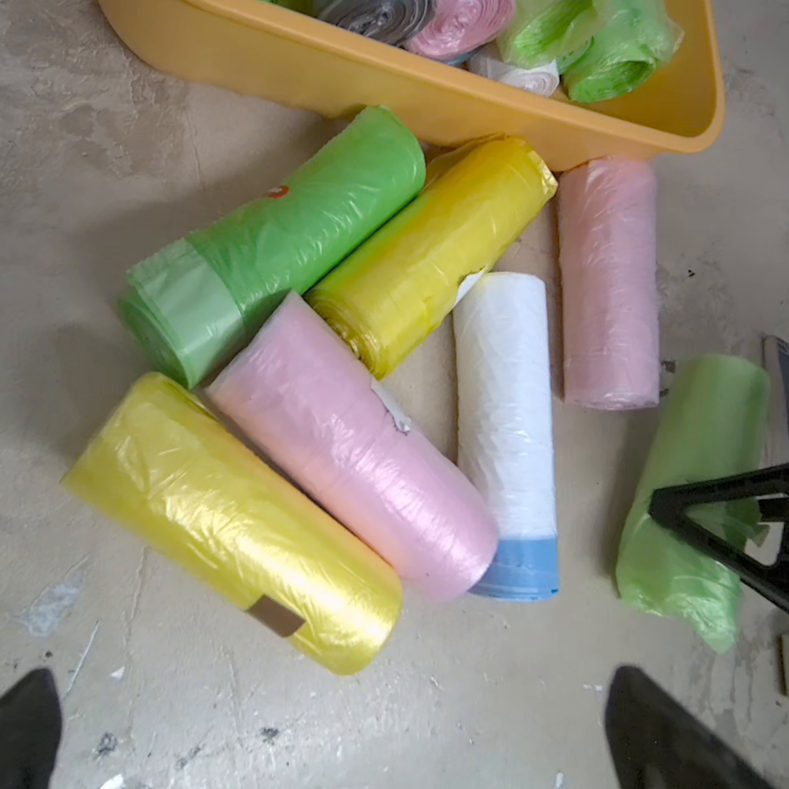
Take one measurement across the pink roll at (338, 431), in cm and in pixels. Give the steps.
True size ≈ 12.9 cm
Opposite edges: (250, 343), (481, 574)
Size in the image = √((481 − 250)² + (574 − 343)²) = 327 px
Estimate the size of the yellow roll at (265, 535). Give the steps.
True size ≈ 12.6 cm
Opposite edges: (105, 424), (394, 625)
Size in the image = √((394 − 105)² + (625 − 424)²) = 352 px
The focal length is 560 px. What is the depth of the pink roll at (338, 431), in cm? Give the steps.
Depth = focal length × true size / size in the image = 560 × 12.9 / 327 = 22.1 cm
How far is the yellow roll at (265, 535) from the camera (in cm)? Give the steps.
Depth = focal length × true size / size in the image = 560 × 12.6 / 352 = 20.0 cm
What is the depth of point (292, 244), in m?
0.22
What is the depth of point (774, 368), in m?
0.43
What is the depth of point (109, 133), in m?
0.23
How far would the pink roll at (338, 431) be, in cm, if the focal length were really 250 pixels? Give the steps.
Depth = focal length × true size / size in the image = 250 × 12.9 / 327 = 9.9 cm
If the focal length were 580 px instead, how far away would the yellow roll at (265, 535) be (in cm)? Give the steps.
Depth = focal length × true size / size in the image = 580 × 12.6 / 352 = 20.8 cm
